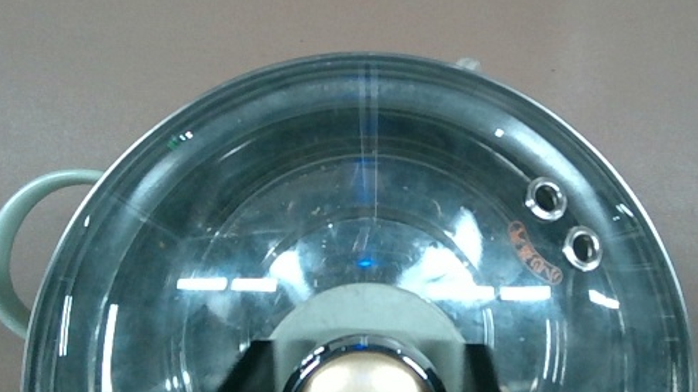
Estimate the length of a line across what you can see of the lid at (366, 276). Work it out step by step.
Real size ≈ 22.0 cm
Edge pixels: (75, 216), (689, 344)
Apparent size = √((689 − 75)² + (344 − 216)²) = 627 px
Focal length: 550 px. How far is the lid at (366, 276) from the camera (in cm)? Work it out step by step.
Depth = focal length × real size / apparent size = 550 × 22.0 / 627 = 19.3 cm
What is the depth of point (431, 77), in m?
0.202
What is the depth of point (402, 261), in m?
0.199
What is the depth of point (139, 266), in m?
0.202
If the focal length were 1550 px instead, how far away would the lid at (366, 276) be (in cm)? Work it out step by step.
Depth = focal length × real size / apparent size = 1550 × 22.0 / 627 = 54.4 cm
